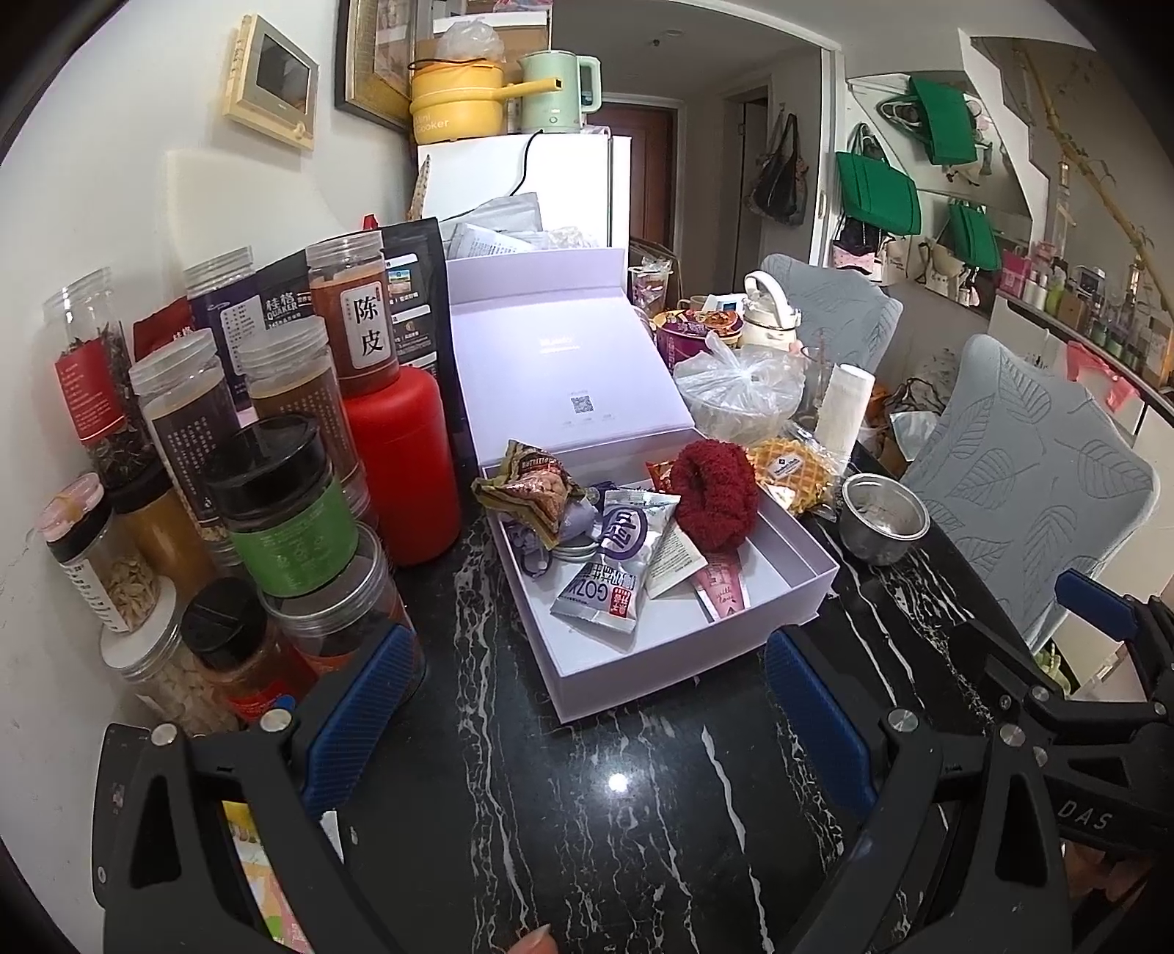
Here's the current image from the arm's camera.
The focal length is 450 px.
Q: What's nearer the camera in this picture, the red bottle at pixel <401, 439> or the dark red scrunchie at pixel <711, 478>?
A: the red bottle
Q: What does the dark red scrunchie at pixel <711, 478> measure across?
A: 6 centimeters
Q: How far are the silver packet at pixel <601, 594> and the dark red scrunchie at pixel <711, 478> from each other?
A: 13 centimeters
